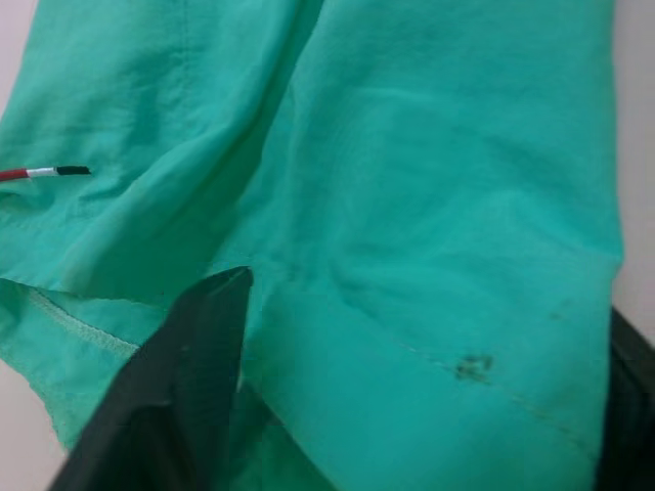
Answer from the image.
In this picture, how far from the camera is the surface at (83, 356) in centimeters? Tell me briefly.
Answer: Roughly 12.1 cm from the viewpoint.
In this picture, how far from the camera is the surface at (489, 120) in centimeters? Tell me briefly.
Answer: Roughly 8.4 cm from the viewpoint.
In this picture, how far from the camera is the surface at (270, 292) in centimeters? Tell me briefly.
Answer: Roughly 10.1 cm from the viewpoint.
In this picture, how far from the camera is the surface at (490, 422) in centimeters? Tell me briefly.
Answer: Roughly 6.5 cm from the viewpoint.
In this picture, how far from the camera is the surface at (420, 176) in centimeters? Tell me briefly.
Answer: Roughly 8.9 cm from the viewpoint.
